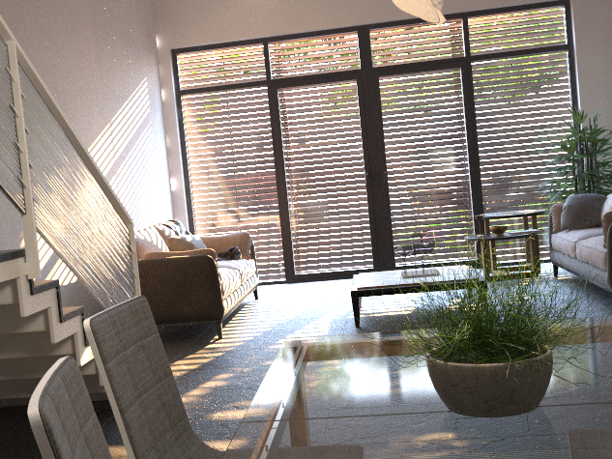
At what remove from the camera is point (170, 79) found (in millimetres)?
10055

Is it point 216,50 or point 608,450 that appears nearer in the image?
point 608,450

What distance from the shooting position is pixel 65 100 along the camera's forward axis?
22.1 feet

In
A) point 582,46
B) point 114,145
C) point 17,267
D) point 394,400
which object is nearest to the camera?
point 394,400

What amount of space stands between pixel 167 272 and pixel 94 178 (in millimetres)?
2466

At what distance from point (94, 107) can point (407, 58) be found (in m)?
4.05

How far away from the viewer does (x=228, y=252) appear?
8.43 meters

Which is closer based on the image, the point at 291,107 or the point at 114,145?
the point at 114,145

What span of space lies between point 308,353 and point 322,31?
8063 mm

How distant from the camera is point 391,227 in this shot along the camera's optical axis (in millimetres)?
10069

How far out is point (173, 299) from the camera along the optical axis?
6770mm

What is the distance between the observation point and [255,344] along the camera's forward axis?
645 centimetres

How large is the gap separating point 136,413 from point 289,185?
822cm

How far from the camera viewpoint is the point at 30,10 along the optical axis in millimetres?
6180

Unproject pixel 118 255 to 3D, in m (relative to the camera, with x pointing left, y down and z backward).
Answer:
(1.04, 0.14, -4.67)

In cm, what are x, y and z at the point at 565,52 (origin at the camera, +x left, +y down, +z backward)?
(-289, -198, -988)

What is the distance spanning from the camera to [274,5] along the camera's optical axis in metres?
9.91

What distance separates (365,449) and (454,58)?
8.87 m

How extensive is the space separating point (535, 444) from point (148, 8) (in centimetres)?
910

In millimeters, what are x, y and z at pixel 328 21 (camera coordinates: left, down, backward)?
(-249, -2382, -9878)

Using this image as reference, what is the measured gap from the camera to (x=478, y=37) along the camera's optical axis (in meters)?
9.94

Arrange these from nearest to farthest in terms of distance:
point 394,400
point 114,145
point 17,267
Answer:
point 394,400, point 17,267, point 114,145

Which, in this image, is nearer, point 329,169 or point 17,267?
point 17,267
